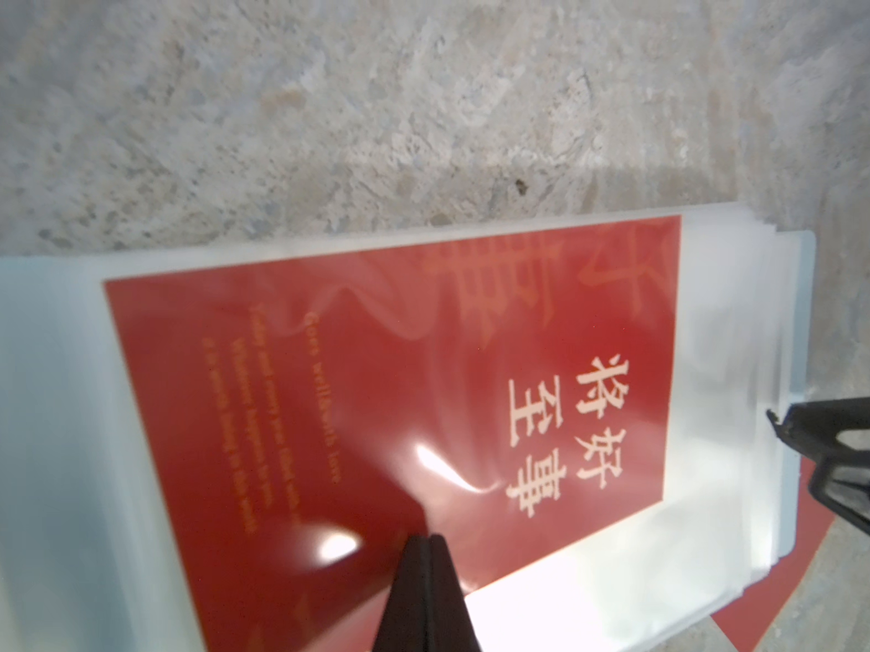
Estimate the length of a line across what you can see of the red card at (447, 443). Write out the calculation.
True size: about 15.0 cm
Opposite edges: (159, 478), (667, 418)
Size in the image = sqrt((667 - 159)^2 + (478 - 418)^2) = 512 px
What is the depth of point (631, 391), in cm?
12.3
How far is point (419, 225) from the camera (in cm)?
10.5
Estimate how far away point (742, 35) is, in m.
0.14
